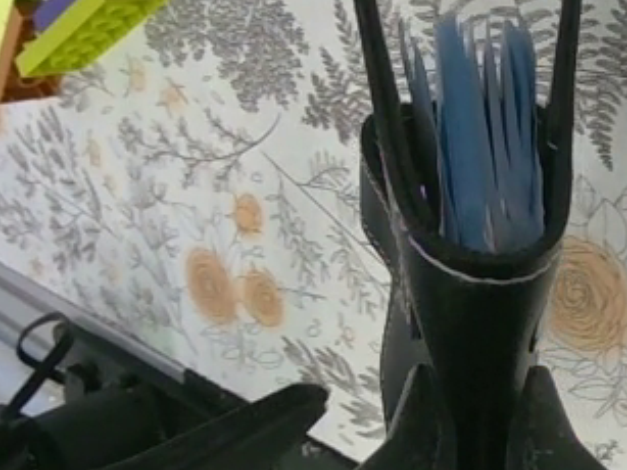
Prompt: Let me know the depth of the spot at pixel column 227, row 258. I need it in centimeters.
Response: 42.8 cm

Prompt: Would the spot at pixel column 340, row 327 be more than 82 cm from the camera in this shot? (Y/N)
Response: N

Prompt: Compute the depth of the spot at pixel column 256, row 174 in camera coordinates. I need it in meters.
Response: 0.394 m

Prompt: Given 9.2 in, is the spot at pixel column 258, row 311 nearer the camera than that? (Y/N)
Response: N

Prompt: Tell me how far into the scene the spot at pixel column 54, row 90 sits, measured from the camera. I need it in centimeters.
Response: 50.9 cm

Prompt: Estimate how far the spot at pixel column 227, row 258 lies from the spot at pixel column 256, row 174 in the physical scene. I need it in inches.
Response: 2.1 in

